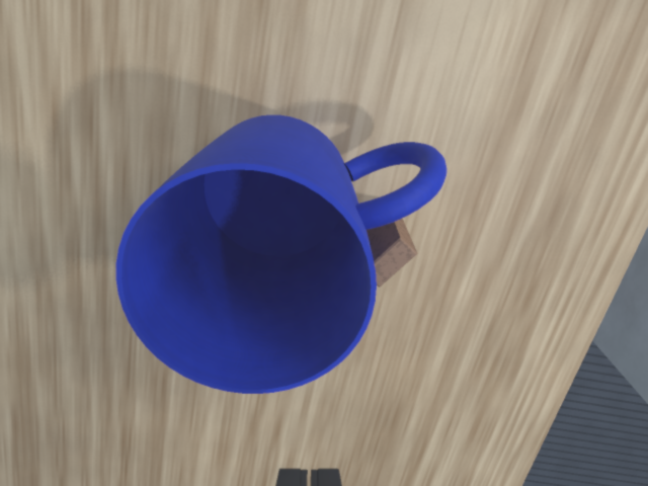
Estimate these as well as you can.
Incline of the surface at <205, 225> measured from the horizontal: 87°
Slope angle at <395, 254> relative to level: 0°
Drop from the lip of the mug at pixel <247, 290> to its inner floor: 10.9 cm
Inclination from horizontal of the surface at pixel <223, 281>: 88°
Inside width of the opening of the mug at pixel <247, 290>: 8.1 cm
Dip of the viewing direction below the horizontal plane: 67°
